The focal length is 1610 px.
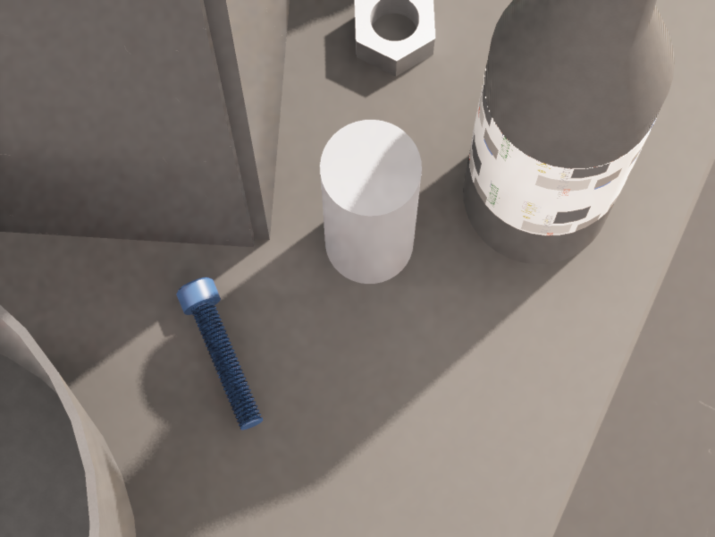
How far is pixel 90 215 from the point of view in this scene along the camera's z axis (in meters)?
0.620

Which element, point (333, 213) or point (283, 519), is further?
point (283, 519)

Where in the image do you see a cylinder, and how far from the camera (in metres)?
[370, 200], 0.559 metres

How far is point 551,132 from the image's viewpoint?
511 millimetres

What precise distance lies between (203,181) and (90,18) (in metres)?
0.136

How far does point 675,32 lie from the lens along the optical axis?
67.3 cm

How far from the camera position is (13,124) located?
20.80 inches

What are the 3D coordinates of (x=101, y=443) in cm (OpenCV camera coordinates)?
(-9.2, 6.3, 57.8)

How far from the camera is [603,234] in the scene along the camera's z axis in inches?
25.56

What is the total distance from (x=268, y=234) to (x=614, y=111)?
0.606ft

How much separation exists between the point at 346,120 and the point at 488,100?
0.441 feet

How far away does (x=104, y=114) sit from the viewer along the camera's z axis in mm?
513

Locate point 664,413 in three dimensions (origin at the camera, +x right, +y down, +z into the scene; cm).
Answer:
(28.0, 13.3, 146.8)

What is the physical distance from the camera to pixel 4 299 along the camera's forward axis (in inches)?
25.28

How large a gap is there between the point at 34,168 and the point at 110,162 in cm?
3.1

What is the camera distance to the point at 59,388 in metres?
0.515

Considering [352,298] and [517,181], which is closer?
[517,181]

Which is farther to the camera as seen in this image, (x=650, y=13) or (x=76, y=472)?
(x=76, y=472)
